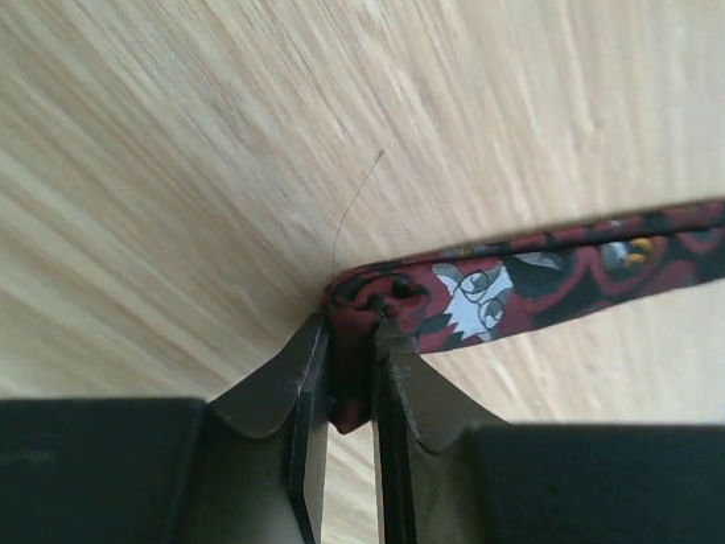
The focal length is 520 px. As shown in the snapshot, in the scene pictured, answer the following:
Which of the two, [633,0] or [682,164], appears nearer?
[633,0]

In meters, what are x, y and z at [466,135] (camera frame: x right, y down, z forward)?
(0.032, -0.042, 0.157)

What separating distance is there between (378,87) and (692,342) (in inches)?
14.18

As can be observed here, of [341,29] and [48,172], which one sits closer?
[48,172]

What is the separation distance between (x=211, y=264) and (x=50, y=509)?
0.097m

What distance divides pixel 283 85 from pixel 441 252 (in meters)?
0.078

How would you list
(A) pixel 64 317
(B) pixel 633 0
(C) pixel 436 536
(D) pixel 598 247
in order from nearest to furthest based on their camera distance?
(C) pixel 436 536 < (A) pixel 64 317 < (B) pixel 633 0 < (D) pixel 598 247

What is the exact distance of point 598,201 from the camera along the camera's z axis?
21.9 centimetres

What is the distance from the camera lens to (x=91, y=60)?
0.304ft

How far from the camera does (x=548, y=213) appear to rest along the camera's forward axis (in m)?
0.200

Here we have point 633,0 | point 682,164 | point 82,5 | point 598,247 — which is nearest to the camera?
point 82,5

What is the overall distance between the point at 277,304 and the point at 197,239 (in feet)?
0.102

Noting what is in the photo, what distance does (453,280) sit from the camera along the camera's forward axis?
16.4 centimetres

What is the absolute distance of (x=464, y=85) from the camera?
14.8cm

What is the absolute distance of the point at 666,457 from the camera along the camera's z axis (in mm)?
32

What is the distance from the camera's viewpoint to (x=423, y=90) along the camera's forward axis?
0.140m

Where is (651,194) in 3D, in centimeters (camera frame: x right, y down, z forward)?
(13.8, -3.7, 24.6)

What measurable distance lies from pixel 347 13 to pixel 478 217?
8.3 cm

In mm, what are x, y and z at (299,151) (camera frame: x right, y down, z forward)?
(-15, -29, 125)

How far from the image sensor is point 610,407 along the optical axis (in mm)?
332

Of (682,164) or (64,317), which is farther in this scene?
(682,164)

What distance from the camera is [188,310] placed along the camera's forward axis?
0.126 metres

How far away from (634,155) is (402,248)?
128 mm
